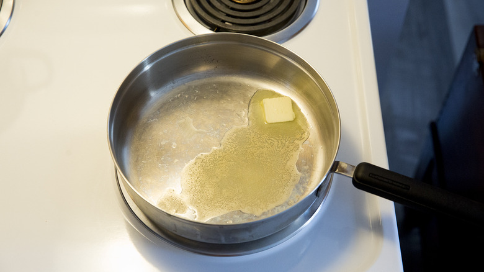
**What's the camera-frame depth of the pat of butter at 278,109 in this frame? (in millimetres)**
Depth: 725 mm.

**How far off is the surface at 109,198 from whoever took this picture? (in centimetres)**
About 65.7 cm.

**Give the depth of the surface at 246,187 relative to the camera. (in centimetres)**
67.0 cm, roughly.

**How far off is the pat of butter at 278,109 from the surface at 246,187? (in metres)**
It comes to 0.107 m.

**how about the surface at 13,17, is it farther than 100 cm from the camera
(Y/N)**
N

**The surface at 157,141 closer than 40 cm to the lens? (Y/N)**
N

